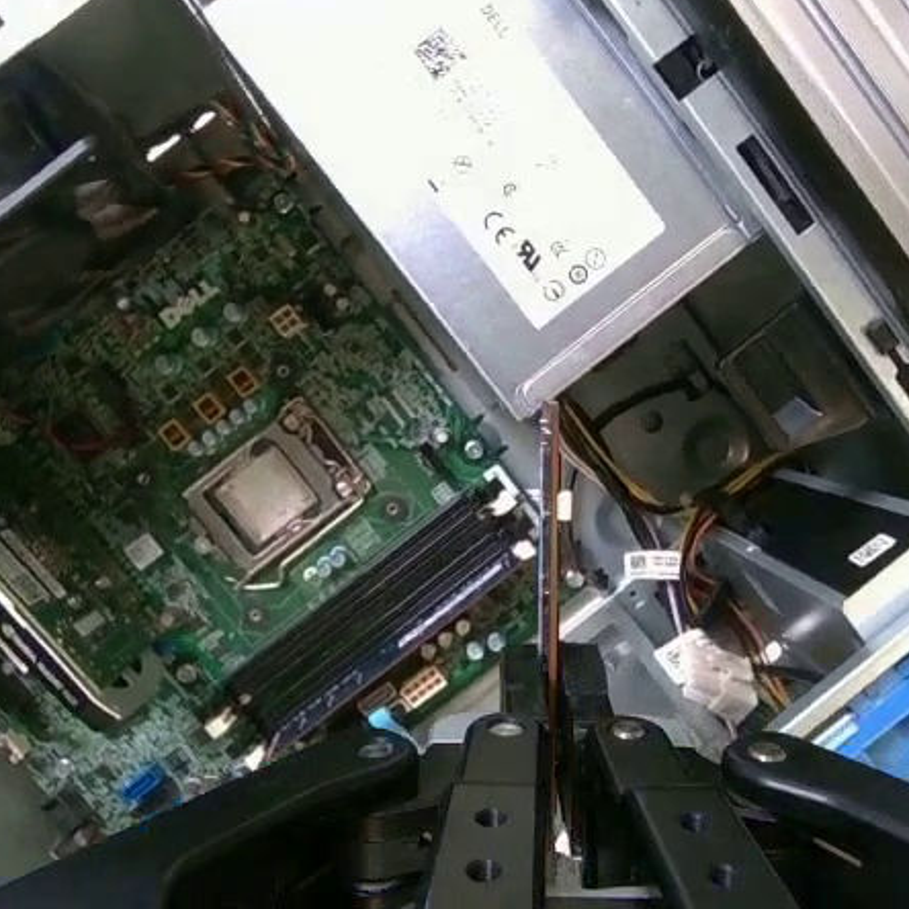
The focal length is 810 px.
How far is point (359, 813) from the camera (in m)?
0.10
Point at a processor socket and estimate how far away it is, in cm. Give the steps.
Position in the image: (289, 484)
Edge pixels: (219, 548), (338, 445)
Size in the image = √((338 − 219)² + (548 − 445)²) = 157 px
Physical size ≈ 6.7 cm
Depth = focal length × physical size ÷ size in the image = 810 × 6.7 ÷ 157 = 34.6 cm
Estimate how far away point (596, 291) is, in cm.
20.8
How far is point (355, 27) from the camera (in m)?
0.20
